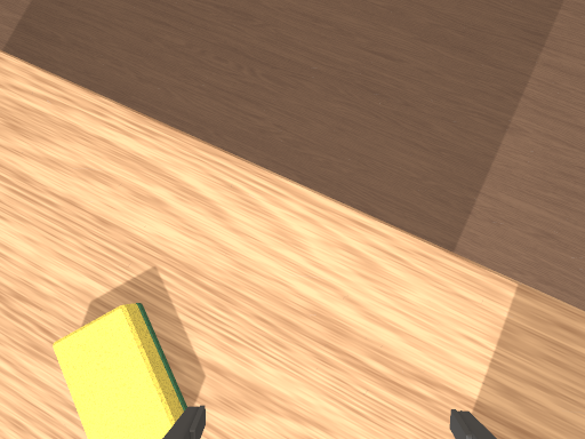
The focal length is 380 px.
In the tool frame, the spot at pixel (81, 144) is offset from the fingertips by 18.1 centimetres left, 11.2 centimetres up and 16.0 centimetres forward.
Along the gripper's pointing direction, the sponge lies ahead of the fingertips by 8.5 centimetres.
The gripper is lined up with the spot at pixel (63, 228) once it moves 18.9 centimetres left and 4.9 centimetres up.
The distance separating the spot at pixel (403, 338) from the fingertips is 11.6 centimetres.
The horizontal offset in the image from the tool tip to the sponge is 12.3 centimetres left.
